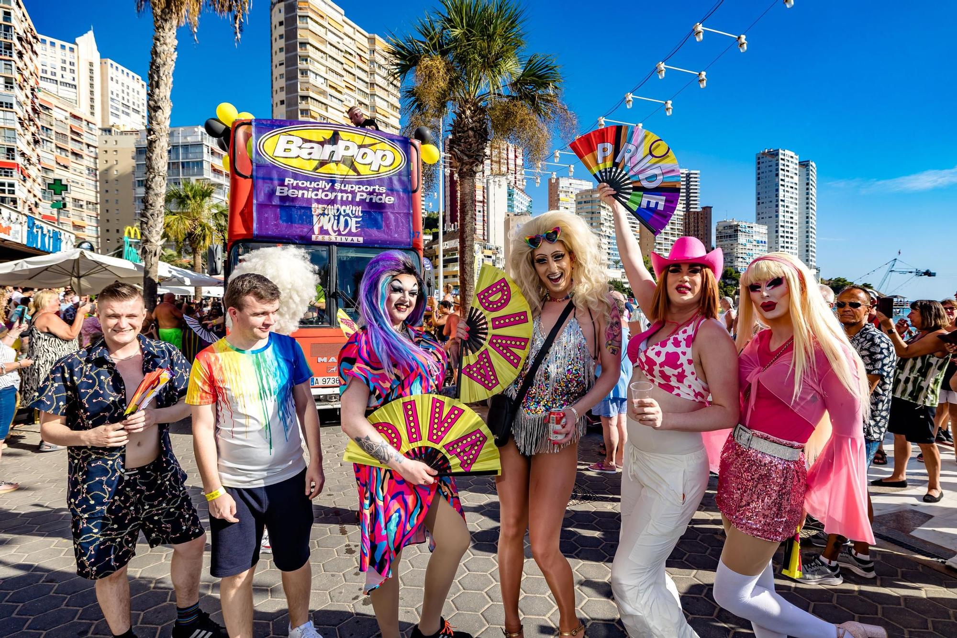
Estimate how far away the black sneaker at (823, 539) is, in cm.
364.6
